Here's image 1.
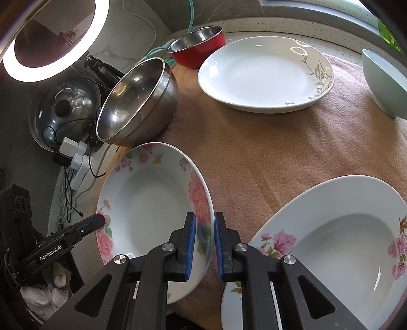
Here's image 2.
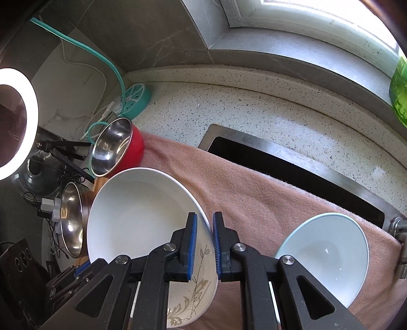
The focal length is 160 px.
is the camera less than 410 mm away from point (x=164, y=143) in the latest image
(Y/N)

Y

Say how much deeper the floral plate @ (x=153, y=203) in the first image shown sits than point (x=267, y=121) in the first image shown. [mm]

27 mm

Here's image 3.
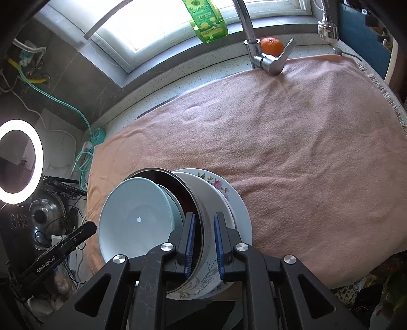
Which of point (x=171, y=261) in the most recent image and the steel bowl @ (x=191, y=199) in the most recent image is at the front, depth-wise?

point (x=171, y=261) in the most recent image

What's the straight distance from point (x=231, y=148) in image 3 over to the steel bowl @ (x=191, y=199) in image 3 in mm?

142 mm

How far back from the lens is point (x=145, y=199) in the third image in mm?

140 mm

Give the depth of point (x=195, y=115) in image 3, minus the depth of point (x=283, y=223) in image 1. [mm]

210 mm

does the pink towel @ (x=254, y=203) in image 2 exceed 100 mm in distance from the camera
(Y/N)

Y

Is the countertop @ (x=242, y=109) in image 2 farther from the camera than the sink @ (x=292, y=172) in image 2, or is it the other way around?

the countertop

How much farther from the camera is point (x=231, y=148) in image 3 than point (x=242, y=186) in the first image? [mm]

105 mm

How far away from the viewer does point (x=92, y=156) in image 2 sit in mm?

235 mm

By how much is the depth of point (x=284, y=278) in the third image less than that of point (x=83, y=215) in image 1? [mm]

278 mm

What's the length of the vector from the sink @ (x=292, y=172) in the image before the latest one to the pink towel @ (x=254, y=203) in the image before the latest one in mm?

78 mm

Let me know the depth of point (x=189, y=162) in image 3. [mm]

276 mm

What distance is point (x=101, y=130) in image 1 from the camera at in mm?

198 mm

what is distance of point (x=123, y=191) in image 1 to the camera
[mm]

194 mm

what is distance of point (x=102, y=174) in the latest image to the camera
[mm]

398 mm

